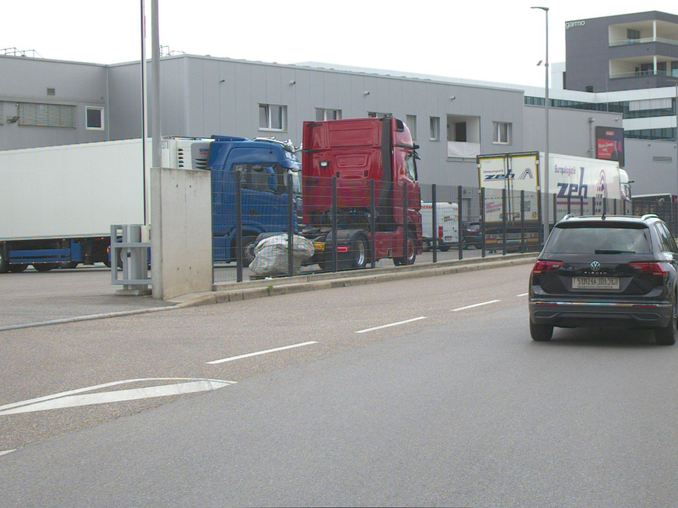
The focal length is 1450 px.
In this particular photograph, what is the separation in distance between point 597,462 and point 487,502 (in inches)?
57.6

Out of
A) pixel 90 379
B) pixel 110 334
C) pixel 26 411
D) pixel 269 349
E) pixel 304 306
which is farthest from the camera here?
pixel 304 306

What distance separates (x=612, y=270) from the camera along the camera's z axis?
1714cm

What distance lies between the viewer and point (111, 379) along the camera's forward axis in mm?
13722

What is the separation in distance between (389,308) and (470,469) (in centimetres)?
1518

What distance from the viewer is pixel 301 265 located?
30.5 metres

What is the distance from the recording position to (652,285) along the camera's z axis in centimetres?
1704

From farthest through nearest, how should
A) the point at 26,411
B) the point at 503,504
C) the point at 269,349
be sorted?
the point at 269,349, the point at 26,411, the point at 503,504

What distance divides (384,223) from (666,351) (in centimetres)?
1713

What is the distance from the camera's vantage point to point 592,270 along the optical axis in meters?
17.2

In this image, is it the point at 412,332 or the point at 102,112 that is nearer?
the point at 412,332

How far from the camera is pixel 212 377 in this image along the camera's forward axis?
14.1 metres

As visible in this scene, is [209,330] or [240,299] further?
[240,299]

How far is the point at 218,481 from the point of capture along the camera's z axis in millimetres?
8454

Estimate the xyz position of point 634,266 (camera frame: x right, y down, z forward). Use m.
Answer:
(3.46, 0.14, 16.97)

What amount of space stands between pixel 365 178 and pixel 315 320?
16.3 m

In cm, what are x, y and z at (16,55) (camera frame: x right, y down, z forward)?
(-1553, -952, 6999)

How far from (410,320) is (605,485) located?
13435mm

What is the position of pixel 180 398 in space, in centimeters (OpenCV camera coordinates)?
(-137, 124, 1258)

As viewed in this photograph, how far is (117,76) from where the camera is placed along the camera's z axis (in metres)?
74.5

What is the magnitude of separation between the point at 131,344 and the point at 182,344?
61cm

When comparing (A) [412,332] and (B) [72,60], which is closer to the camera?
(A) [412,332]

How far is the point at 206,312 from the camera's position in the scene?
22.7 m
